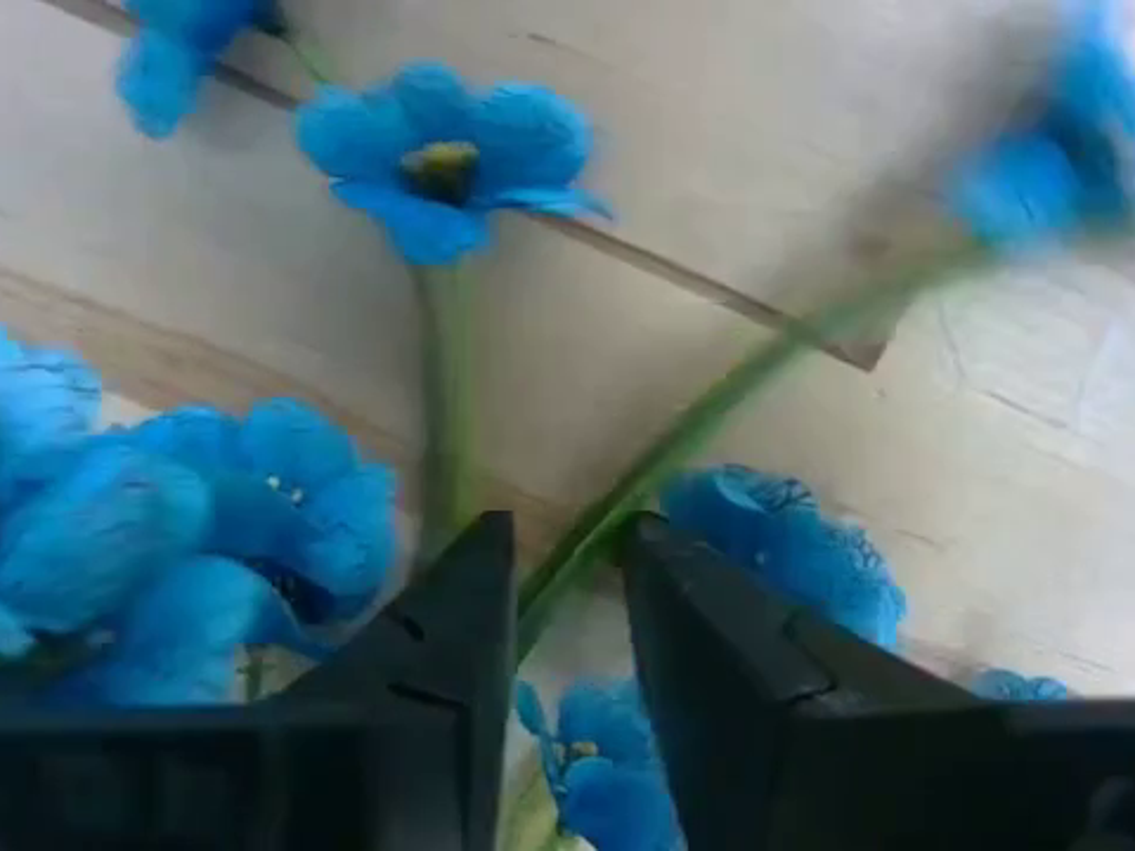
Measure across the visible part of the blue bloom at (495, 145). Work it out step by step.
Real size ~ 2.9 cm
Edges: (336, 188), (585, 122)
Apparent size = sqrt((585 - 336)**2 + (188 - 122)**2) = 258 px
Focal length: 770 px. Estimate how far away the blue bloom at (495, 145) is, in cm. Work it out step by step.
Depth = focal length * real size / apparent size = 770 * 2.9 / 258 = 8.7 cm
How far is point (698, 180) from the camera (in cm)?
9.5
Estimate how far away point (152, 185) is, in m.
0.10
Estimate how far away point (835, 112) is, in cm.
9.3
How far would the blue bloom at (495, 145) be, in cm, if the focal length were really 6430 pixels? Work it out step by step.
Depth = focal length * real size / apparent size = 6430 * 2.9 / 258 = 72.3 cm
